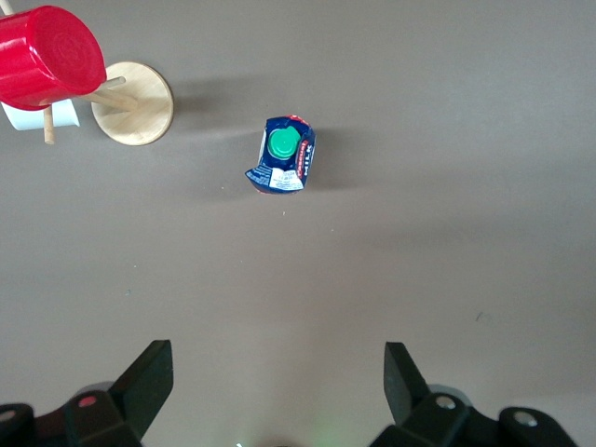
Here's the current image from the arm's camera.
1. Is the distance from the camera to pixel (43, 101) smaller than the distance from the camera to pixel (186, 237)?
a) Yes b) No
a) Yes
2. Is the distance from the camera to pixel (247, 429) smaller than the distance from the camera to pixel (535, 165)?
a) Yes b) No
b) No
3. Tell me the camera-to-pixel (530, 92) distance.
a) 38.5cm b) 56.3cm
b) 56.3cm
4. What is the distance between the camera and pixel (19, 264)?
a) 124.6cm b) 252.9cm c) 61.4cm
c) 61.4cm
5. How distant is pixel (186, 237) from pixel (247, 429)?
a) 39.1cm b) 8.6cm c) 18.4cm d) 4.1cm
a) 39.1cm
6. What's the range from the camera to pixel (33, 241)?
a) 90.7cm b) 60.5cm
b) 60.5cm
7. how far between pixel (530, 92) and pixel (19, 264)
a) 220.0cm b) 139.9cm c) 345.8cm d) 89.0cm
d) 89.0cm
